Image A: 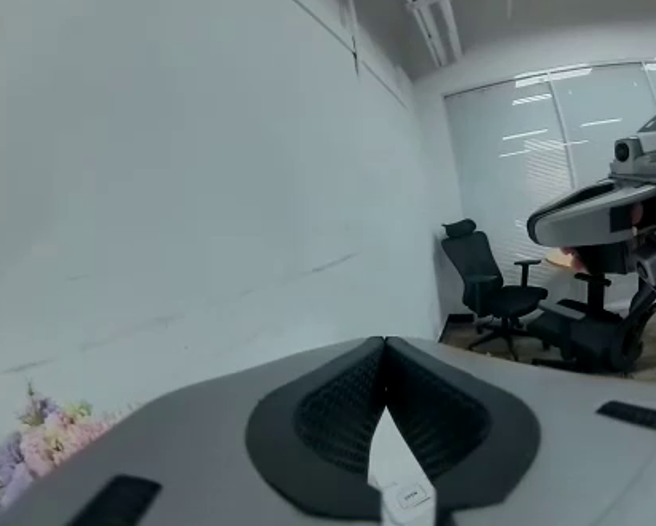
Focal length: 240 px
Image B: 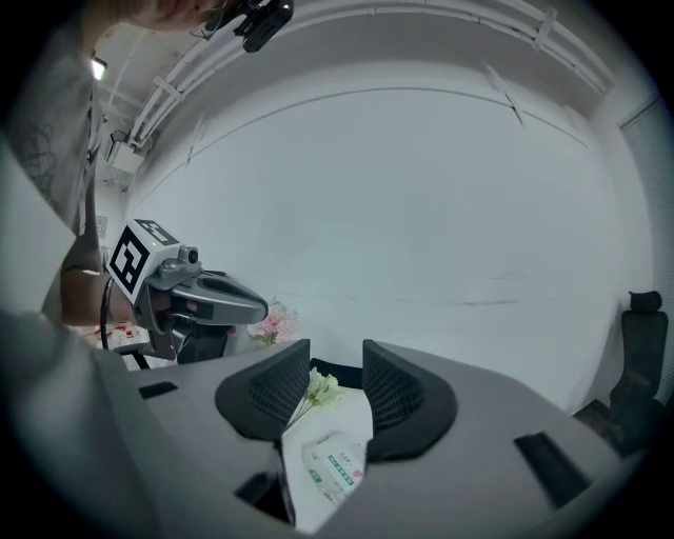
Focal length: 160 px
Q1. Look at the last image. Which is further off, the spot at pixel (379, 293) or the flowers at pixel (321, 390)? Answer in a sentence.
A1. The spot at pixel (379, 293) is the farther one.

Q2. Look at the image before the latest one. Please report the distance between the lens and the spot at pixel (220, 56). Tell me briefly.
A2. 44.6 centimetres or so.

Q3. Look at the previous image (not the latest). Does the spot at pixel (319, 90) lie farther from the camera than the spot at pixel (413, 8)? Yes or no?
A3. no

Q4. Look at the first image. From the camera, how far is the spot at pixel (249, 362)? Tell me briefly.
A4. 54.1 centimetres or so.

